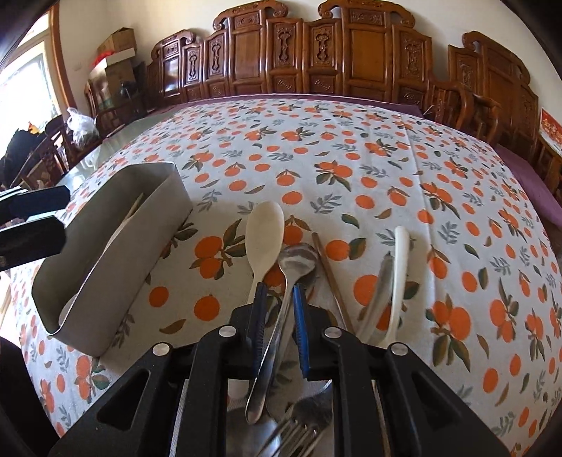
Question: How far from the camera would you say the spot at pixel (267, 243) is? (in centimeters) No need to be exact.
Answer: 17

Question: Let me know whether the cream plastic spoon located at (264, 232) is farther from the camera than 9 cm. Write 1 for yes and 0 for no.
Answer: 1

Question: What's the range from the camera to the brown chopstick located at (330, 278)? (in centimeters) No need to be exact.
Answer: 16

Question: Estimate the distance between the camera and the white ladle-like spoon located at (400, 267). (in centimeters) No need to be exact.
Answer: 15

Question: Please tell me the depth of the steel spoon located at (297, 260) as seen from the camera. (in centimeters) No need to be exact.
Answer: 16

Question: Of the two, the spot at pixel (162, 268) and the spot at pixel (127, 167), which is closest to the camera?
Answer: spot at pixel (162, 268)

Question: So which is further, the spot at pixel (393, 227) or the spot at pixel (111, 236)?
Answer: spot at pixel (111, 236)

